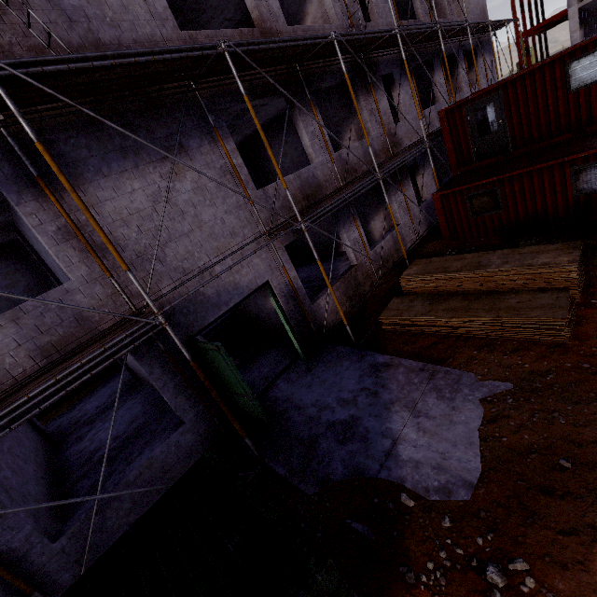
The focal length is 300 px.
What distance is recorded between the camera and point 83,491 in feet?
27.3

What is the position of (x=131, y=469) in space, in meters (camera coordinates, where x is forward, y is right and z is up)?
(6.50, -3.63, -3.73)

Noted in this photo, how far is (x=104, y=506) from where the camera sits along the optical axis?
6102 mm

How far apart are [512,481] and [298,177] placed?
9.09 metres

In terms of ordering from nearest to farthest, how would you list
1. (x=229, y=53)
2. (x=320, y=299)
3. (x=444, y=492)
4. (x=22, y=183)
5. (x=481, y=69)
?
(x=444, y=492) < (x=22, y=183) < (x=229, y=53) < (x=320, y=299) < (x=481, y=69)

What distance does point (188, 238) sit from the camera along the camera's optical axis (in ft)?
24.0

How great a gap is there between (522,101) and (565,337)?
9.16 metres

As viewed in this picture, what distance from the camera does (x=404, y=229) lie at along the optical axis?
46.1 ft

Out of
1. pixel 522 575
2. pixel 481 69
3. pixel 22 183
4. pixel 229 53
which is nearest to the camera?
pixel 522 575

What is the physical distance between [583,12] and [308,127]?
42.7 m

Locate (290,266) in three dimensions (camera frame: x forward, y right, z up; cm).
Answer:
(943, -25, 102)

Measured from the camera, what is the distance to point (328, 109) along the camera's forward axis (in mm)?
13555

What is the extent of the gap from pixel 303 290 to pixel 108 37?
24.7ft

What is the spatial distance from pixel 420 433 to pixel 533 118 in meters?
11.7

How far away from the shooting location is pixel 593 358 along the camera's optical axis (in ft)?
19.3

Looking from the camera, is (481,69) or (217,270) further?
(481,69)

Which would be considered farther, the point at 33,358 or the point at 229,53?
the point at 229,53

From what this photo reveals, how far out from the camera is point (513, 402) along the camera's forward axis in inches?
225

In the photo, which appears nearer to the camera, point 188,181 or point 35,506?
point 35,506

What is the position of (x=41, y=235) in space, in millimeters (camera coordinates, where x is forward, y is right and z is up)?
(5512, -4745, 1163)

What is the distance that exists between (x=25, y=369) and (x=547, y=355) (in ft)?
33.3

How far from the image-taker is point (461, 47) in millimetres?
18969

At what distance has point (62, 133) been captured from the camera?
574 centimetres
